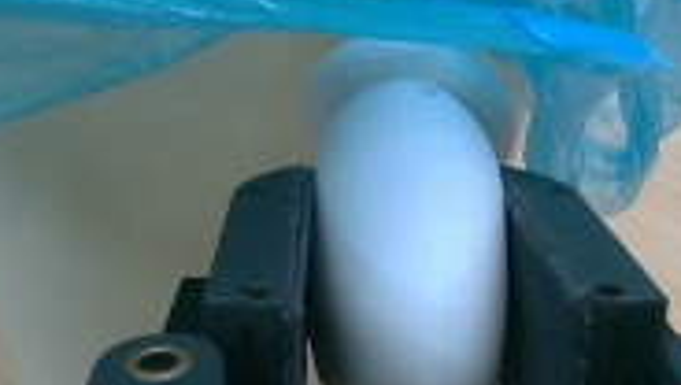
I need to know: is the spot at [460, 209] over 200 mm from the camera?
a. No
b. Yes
a.
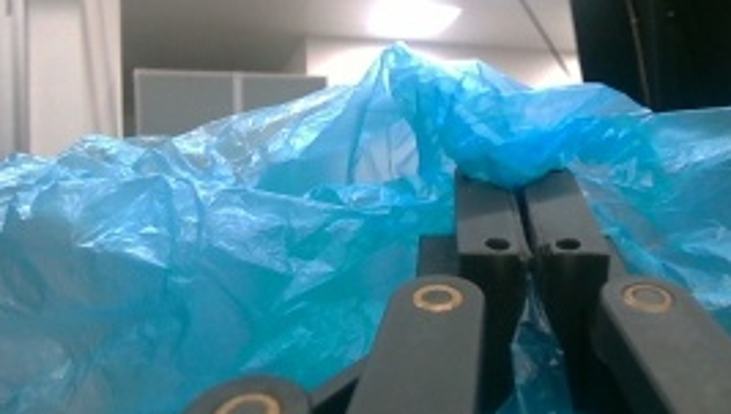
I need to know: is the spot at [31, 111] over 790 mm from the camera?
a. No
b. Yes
b.
